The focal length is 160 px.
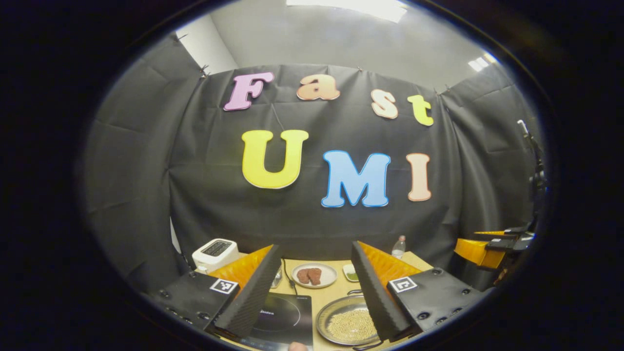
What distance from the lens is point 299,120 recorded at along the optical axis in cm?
80.4

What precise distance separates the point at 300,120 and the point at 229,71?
0.783 metres

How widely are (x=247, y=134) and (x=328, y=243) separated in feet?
2.691

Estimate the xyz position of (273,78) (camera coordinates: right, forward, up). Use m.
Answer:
(-0.253, 0.802, 0.747)

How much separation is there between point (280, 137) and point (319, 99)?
35.0 cm

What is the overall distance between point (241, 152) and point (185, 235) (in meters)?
0.761

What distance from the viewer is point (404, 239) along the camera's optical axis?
0.626 meters

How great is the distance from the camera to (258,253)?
12.6cm

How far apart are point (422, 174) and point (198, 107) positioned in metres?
1.579

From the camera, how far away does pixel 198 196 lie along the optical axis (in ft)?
2.515

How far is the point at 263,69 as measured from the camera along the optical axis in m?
0.803

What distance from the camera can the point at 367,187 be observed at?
31.66 inches

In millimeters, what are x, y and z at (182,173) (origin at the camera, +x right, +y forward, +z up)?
(-847, 752, 35)

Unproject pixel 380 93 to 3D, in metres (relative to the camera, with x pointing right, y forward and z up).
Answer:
(0.449, 0.819, 0.641)

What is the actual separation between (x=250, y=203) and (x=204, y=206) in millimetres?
319

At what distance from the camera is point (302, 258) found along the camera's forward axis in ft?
2.619

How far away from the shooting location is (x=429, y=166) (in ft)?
2.655

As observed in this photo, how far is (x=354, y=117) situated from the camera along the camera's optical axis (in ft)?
2.655
